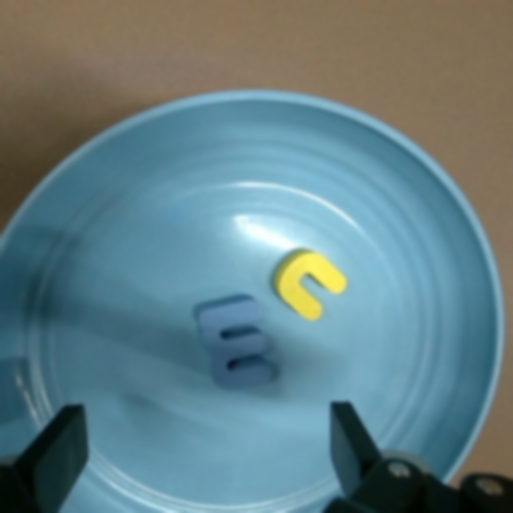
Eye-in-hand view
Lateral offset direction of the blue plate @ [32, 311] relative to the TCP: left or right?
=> left
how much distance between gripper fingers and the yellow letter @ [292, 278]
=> 0.061 metres
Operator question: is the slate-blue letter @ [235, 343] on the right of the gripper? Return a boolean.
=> true
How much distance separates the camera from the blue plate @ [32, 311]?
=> 0.150 metres
